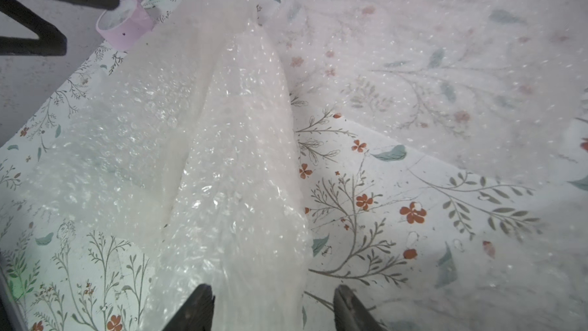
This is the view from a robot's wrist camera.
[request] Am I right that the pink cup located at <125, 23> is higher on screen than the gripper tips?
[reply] Yes
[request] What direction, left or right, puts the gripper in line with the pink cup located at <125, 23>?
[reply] Left
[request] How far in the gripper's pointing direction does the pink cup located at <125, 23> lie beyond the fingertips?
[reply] 0.353 m
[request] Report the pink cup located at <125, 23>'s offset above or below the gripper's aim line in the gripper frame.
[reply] 0.132 m up
